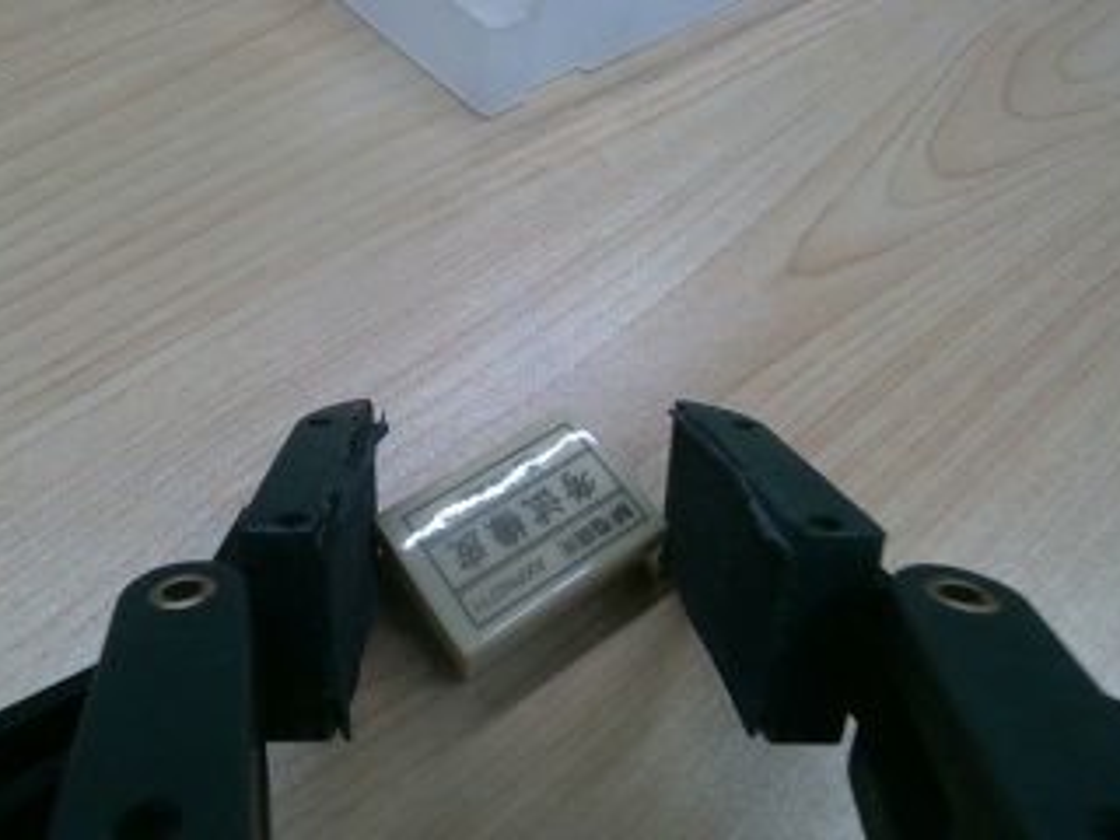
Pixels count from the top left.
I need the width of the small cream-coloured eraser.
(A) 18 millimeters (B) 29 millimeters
(B) 29 millimeters
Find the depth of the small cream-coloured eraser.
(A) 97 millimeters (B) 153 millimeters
(A) 97 millimeters
